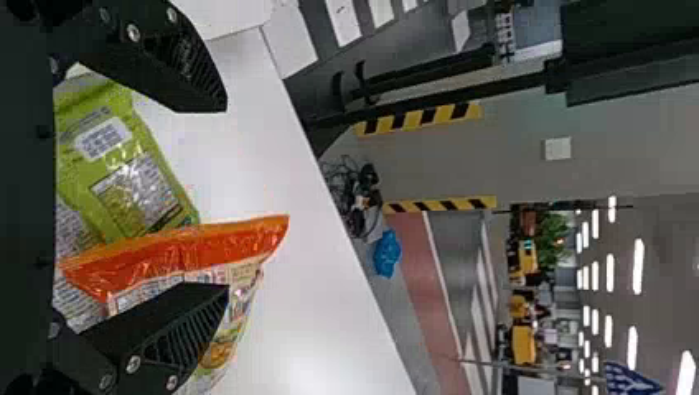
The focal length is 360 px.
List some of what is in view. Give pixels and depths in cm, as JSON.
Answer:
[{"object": "white label", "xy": [103, 139], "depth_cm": 27.6}]

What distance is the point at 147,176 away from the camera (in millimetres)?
306

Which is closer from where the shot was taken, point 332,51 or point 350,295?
point 350,295

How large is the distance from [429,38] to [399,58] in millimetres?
1320

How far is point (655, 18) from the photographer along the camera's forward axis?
1.054 m

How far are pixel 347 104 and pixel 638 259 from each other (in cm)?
700.9

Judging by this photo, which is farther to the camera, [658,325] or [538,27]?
[538,27]

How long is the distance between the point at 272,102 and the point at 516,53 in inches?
563.78

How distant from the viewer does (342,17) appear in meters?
2.328

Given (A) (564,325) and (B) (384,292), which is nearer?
(B) (384,292)

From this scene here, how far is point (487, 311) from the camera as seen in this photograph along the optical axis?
6944mm

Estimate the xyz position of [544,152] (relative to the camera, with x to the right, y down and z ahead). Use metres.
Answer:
(1.072, -0.248, 2.014)

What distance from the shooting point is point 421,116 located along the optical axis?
2178mm

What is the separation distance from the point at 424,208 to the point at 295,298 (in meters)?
2.034

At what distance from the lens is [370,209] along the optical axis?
235.4 centimetres

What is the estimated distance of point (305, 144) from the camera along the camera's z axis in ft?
1.924

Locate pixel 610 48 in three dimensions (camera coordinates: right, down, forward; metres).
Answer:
(0.800, -0.463, 1.110)

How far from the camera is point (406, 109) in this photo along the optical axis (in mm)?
1375
